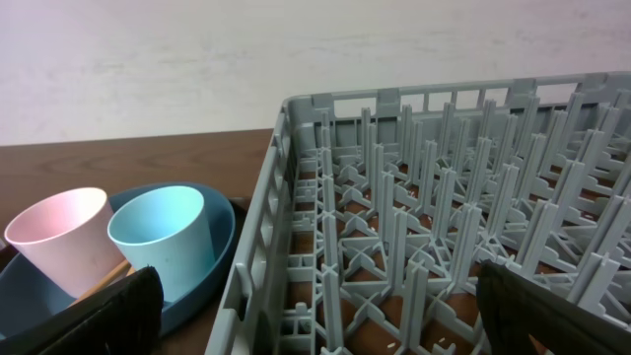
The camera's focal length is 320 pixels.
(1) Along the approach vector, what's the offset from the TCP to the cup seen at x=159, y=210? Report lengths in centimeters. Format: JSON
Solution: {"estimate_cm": 18.0}
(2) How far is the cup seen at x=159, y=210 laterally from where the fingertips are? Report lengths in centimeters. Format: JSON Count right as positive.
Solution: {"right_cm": -14.2}
